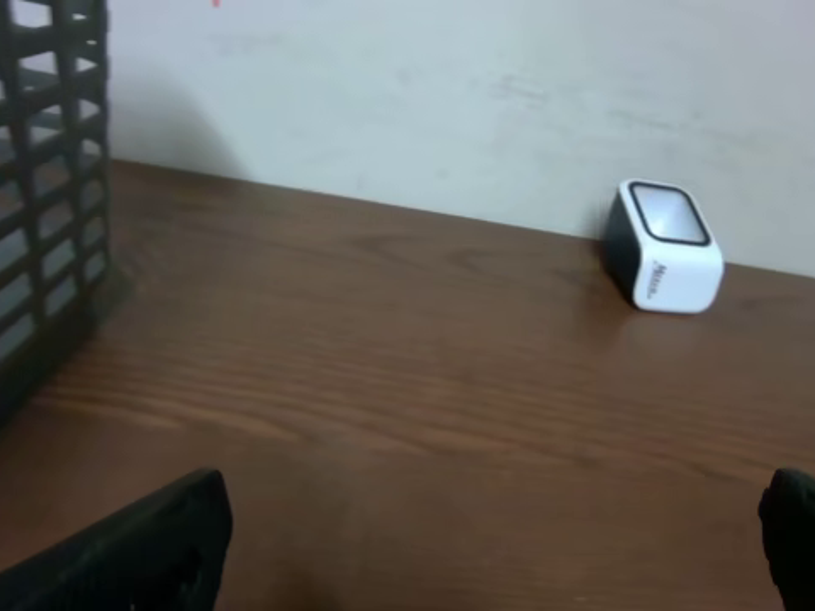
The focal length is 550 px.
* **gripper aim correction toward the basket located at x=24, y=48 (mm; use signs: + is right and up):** -185, +69
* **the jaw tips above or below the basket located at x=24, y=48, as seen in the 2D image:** below
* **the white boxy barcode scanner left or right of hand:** right
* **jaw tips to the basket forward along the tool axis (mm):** 169
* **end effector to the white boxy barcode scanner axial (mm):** 383
